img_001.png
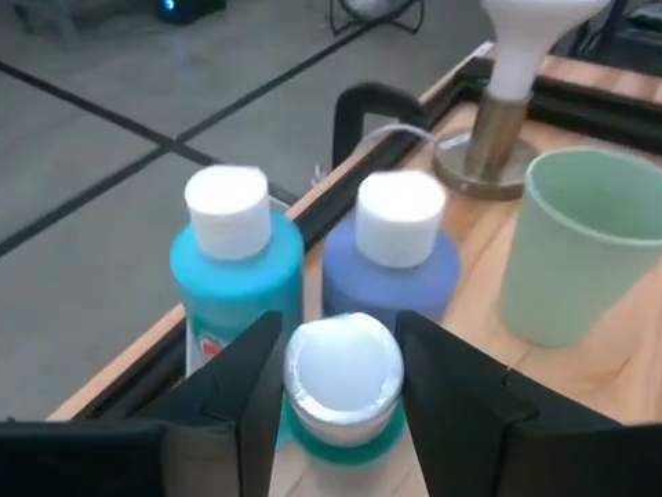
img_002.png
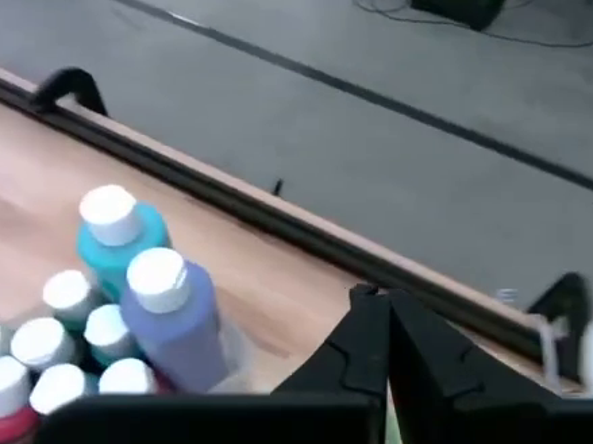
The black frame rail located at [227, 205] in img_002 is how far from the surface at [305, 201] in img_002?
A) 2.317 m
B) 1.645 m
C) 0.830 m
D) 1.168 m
D
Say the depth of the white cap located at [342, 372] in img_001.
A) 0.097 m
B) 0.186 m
A
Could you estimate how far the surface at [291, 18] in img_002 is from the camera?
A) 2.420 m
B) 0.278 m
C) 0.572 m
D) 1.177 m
A
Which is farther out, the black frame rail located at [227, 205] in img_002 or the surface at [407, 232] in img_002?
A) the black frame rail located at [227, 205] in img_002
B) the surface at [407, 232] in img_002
B
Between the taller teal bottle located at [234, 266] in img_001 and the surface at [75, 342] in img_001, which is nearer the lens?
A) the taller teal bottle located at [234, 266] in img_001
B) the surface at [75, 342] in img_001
A
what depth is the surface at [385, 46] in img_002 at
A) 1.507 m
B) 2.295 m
B
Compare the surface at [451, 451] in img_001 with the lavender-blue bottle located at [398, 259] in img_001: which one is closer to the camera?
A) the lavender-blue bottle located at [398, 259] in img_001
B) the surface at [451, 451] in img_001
B
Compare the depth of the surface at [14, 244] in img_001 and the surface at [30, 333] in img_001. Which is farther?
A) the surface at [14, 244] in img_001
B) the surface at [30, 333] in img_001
A
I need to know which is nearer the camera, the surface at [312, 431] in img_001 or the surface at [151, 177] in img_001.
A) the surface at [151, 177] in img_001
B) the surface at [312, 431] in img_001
B
